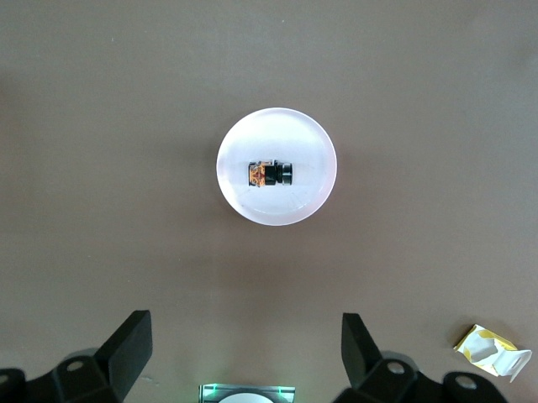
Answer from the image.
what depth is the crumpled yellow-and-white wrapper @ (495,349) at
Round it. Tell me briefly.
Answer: Maybe 62 centimeters.
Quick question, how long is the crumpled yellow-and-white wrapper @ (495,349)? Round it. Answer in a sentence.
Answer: It's 13 centimeters long.
